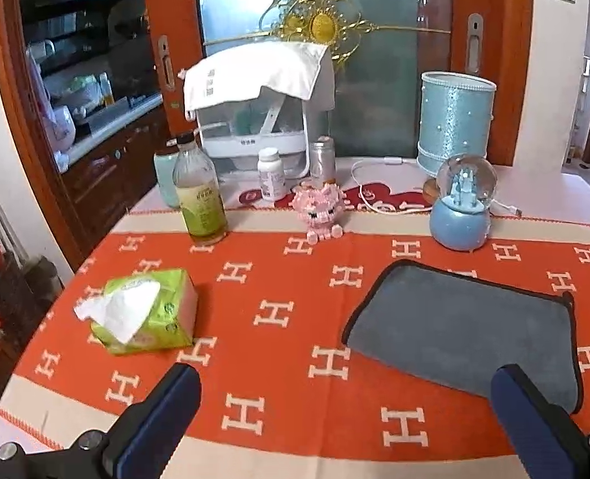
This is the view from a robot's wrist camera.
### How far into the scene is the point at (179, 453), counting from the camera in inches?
12.1 inches

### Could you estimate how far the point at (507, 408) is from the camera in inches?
3.3 inches

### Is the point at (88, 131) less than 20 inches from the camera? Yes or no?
no

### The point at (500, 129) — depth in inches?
28.5 inches

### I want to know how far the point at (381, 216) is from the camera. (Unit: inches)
24.2 inches

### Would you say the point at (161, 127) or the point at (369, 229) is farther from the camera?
the point at (161, 127)

